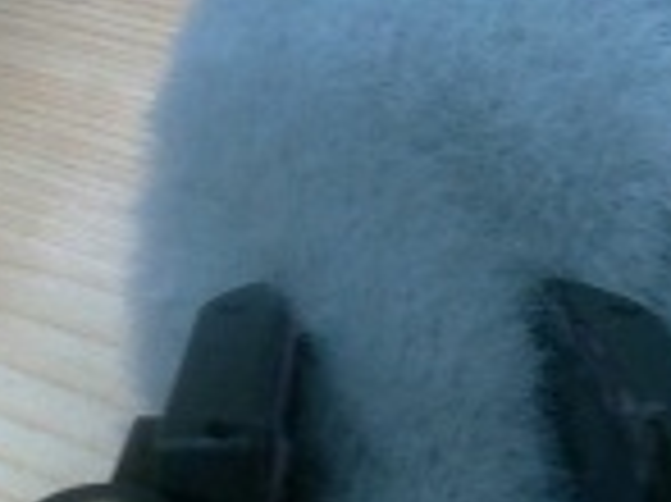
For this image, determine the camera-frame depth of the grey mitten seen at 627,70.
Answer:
~12.4 cm.
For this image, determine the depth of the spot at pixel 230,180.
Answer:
~12.2 cm.
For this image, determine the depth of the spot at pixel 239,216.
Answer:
~11.8 cm.
